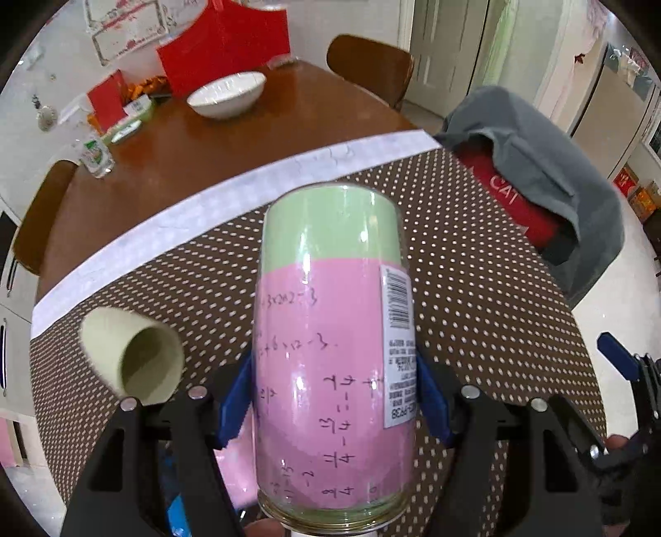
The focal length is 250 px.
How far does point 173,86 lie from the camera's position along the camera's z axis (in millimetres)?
513

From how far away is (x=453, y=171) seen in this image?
31.3 centimetres

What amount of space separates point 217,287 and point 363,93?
1.604 feet

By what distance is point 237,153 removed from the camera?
1.128 ft

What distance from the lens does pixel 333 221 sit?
0.090 metres

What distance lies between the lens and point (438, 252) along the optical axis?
0.832 ft

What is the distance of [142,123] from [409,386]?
0.846 m

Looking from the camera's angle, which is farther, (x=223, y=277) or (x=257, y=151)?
(x=257, y=151)

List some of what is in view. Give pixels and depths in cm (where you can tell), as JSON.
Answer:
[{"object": "tall clear cup", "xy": [335, 343]}, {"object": "white bowl", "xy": [226, 94]}, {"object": "pale green cup", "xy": [132, 359], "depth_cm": 18.8}]

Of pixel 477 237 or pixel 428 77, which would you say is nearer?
pixel 477 237

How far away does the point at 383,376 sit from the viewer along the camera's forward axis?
77mm

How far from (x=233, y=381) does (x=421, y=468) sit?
0.188 metres

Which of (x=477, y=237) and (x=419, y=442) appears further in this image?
(x=477, y=237)

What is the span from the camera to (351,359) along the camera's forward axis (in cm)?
7.6

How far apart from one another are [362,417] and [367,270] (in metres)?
0.049

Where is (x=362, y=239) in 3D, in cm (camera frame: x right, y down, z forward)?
(1.1, -1.3, 8.9)

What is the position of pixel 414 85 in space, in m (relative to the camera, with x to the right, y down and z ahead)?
(0.712, -1.657, 1.662)

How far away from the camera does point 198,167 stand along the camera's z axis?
33.6 cm
